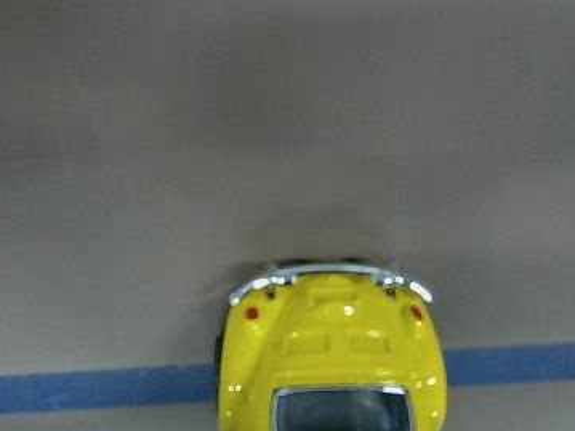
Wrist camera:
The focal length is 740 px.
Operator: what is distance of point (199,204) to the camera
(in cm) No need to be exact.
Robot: It's roughly 16 centimetres from the lens.
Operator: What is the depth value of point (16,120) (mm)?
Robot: Around 147 millimetres.
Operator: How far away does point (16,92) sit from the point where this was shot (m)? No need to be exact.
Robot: Around 0.14 metres.
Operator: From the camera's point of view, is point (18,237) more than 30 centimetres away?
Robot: no
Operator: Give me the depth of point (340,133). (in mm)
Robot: Around 152 millimetres.
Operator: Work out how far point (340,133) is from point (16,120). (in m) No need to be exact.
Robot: About 0.06 metres, straight-line.
